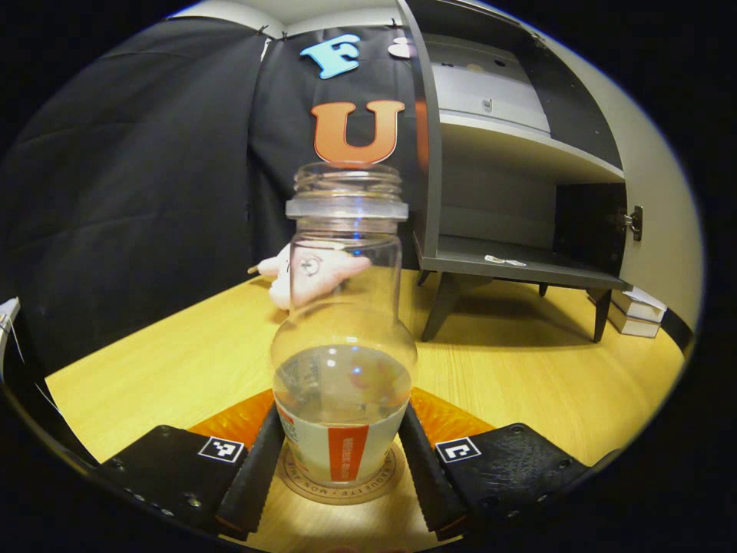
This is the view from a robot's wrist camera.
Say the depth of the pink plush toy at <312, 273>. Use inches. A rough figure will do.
That's 3 inches.
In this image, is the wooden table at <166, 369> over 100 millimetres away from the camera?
Yes
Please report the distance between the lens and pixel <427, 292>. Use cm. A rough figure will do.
Roughly 50 centimetres from the viewpoint.
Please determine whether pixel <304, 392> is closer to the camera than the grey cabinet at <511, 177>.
Yes
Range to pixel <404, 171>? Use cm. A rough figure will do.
It's roughly 68 centimetres from the lens.
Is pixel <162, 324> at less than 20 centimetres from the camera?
No
